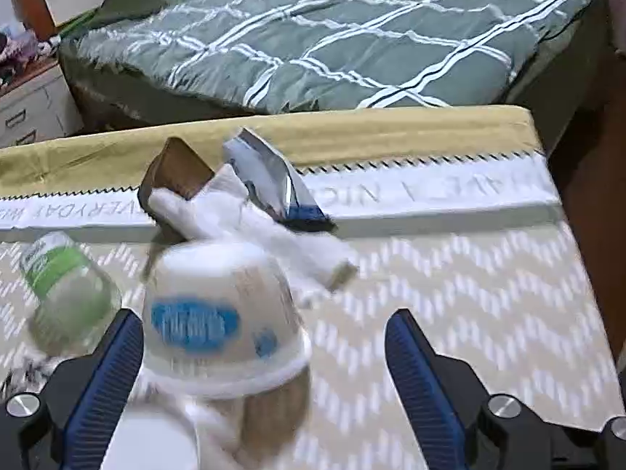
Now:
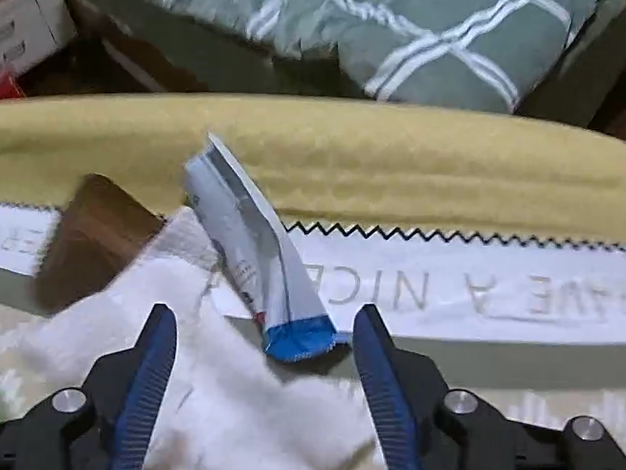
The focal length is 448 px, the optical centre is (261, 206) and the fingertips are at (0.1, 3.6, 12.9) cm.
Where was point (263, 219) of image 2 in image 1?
[276, 156]
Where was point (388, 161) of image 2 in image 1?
[349, 130]
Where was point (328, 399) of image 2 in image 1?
[326, 241]
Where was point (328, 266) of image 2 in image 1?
[317, 189]
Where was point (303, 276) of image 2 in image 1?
[304, 188]
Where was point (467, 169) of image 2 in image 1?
[398, 128]
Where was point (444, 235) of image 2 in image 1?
[387, 164]
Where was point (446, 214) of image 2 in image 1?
[387, 153]
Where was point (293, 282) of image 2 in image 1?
[298, 189]
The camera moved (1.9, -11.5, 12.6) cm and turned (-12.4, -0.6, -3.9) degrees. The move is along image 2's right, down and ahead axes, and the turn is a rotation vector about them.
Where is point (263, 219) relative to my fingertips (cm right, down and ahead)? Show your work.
In image 1: (276, 156)
Lens distortion: small
With the camera's turn undone = (276, 156) rotated by (12.4, 0.6, 3.9) degrees = (289, 55)
Shift in y = 55 - 219 = -164 px
Pixels from centre = 55 - 206 = -151 px
Depth = (focal length * move down - pixels from centre * move ahead) / shift = (448 * (-11.5) - (-151) * 12.6) / (-164) = (-5152 - (-1902.6)) / (-164) = -3249.4 / (-164) = 19.8 cm
Right of the camera = (x - centre x) * depth / focal length = (263 - 261) * 19.8 / 448 = 0.1 cm
Down from the camera = (y - centre y) * depth / focal length = (219 - 206) * 19.8 / 448 = 0.6 cm
Offset = (right, down, depth) - fingertips = (0.1, 0.6, 19.8) - (0.1, 3.6, 12.9) = (0.0, -3.0, 6.9) cm
Between the fingers? no
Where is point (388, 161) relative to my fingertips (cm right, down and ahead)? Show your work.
In image 1: (349, 130)
Lens distortion: small
With the camera's turn undone = (349, 130) rotated by (12.4, 0.6, 3.9) degrees = (368, 31)
Shift in y = 31 - 161 = -130 px
Pixels from centre = 31 - 206 = -175 px
Depth = (focal length * move down - pixels from centre * move ahead) / shift = (448 * (-11.5) - (-175) * 12.6) / (-130) = (-5152 - (-2205)) / (-130) = -2947 / (-130) = 22.7 cm
Right of the camera: about 6.6 cm
Down from the camera: about -2.4 cm
Offset = (right, down, depth) - fingertips = (6.6, -2.4, 22.7) - (0.1, 3.6, 12.9) = (6.5, -6.0, 9.8) cm
Between the fingers? no
